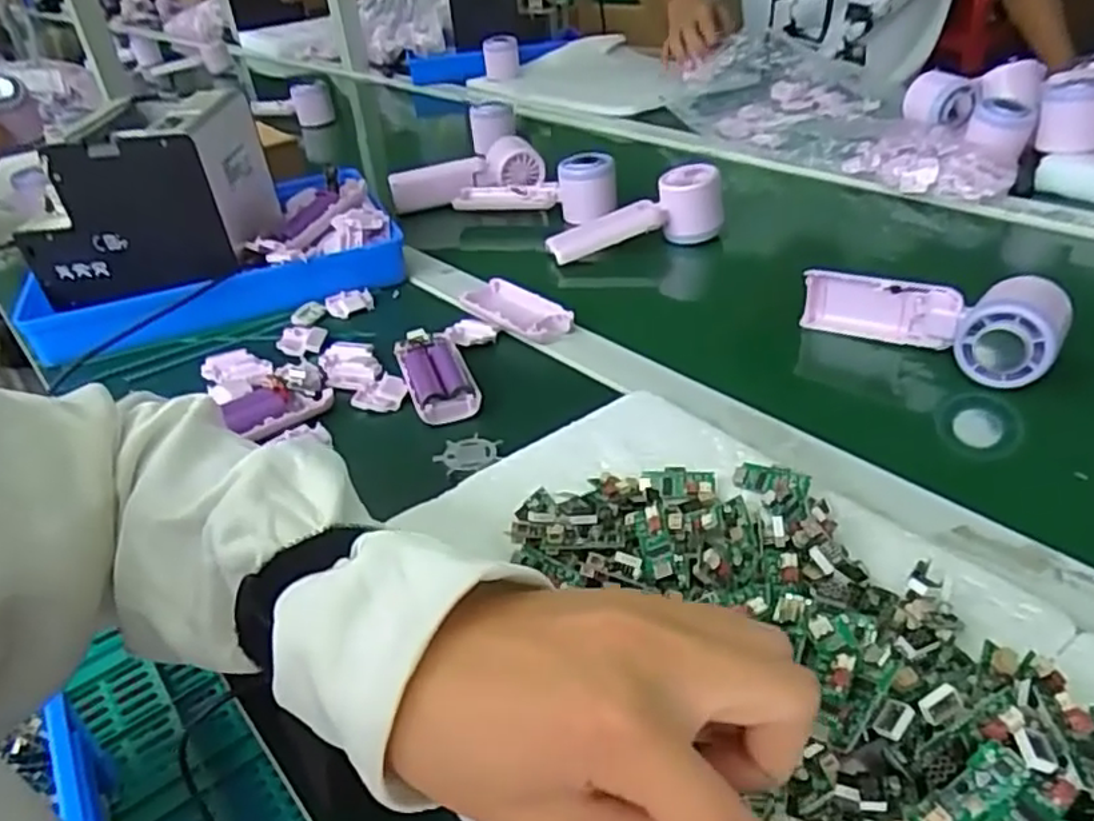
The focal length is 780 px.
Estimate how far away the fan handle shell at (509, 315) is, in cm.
62.5
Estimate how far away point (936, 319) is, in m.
0.508
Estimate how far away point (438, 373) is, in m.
0.543
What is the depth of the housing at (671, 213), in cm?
71.4
